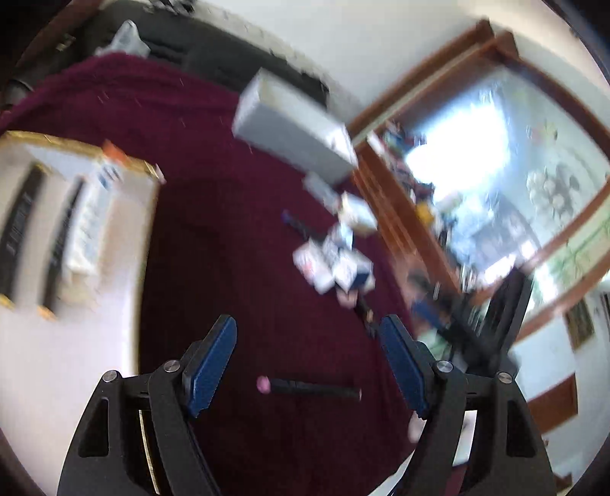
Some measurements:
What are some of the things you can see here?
a tray, pens, small boxes, a glass-fronted cabinet
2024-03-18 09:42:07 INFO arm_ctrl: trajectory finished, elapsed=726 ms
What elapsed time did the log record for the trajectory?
726 ms
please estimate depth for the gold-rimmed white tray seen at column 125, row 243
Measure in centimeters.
15.3
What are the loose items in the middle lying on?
a dark maroon cloth
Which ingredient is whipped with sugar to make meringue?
egg whites
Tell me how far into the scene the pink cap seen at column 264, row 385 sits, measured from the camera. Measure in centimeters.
19.9
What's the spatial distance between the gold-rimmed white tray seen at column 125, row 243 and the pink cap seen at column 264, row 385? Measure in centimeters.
18.0
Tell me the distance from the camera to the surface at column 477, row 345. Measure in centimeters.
16.5
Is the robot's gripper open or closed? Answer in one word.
open
